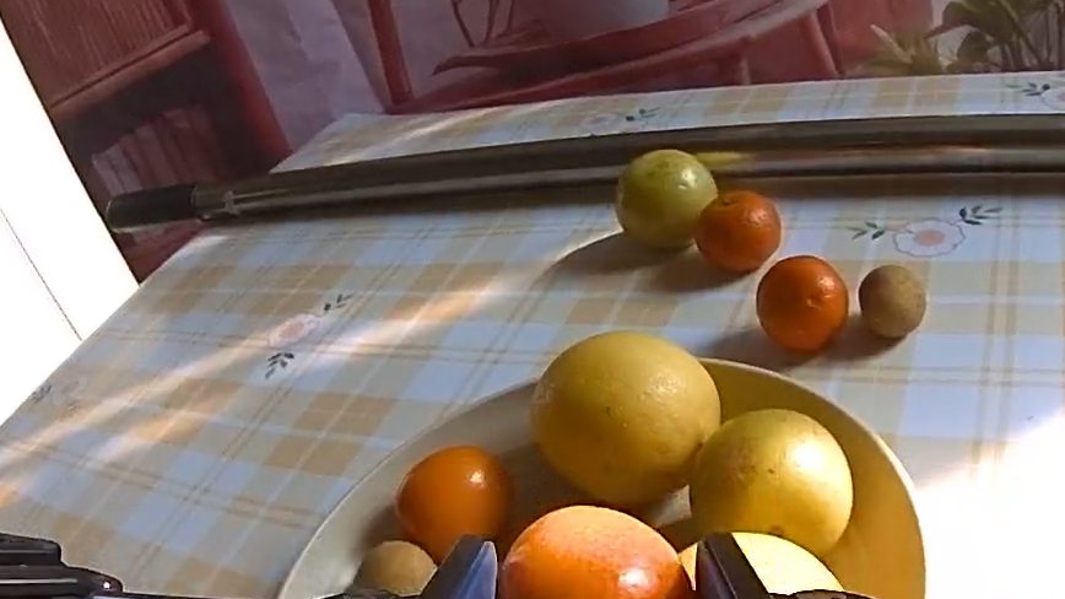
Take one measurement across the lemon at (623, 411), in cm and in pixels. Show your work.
Real span ~ 5.2 cm
Edges: (579, 488), (665, 342)
Apparent span = sqrt((665 - 579)**2 + (488 - 342)**2) = 169 px
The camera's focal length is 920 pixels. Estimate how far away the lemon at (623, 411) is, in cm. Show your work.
Depth = focal length * real span / apparent span = 920 * 5.2 / 169 = 28.3 cm
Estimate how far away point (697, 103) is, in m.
0.571
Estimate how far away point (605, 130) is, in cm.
57.1
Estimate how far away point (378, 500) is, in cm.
31.1
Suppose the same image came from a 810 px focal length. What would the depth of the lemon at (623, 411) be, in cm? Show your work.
Depth = focal length * real span / apparent span = 810 * 5.2 / 169 = 24.9 cm
